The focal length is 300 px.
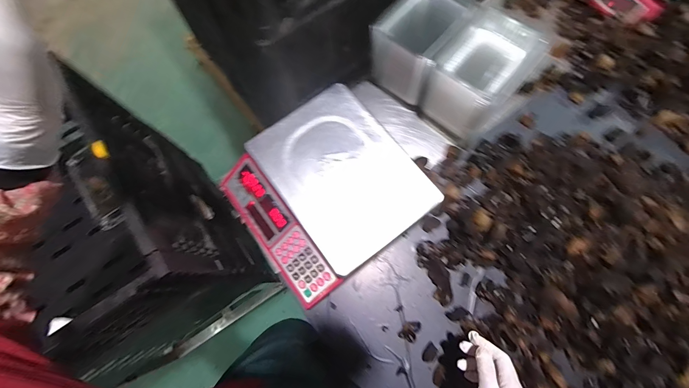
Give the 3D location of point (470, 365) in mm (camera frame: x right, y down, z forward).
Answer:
(178, 243, 420)

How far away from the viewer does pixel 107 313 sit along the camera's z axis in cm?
35.2

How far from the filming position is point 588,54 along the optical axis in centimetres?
66.8

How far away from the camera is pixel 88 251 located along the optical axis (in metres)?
0.587

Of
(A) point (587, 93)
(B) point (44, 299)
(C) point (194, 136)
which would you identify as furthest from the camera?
(C) point (194, 136)

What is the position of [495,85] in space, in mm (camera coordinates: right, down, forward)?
(272, -195, 536)

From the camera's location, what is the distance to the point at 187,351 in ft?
3.811

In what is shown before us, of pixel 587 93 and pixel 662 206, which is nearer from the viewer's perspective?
pixel 662 206

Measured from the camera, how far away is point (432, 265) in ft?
1.881

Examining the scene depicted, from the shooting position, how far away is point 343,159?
52.7 centimetres

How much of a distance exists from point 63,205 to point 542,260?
2.970ft

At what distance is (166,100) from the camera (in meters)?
1.603

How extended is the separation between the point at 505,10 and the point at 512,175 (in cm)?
45.1

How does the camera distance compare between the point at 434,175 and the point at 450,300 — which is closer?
the point at 450,300

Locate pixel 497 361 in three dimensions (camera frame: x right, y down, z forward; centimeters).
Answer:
(20.0, 22.0, 38.9)

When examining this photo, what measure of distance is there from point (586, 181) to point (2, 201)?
2.484 ft

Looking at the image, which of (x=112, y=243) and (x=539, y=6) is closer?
(x=112, y=243)

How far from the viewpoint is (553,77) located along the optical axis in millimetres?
671

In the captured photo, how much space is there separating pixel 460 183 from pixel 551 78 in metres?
0.340

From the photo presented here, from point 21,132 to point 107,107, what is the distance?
35.4 centimetres

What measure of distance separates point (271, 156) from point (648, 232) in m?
0.637

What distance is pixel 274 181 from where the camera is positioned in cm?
52.5

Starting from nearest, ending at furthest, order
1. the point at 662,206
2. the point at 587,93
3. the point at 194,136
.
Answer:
the point at 662,206
the point at 587,93
the point at 194,136
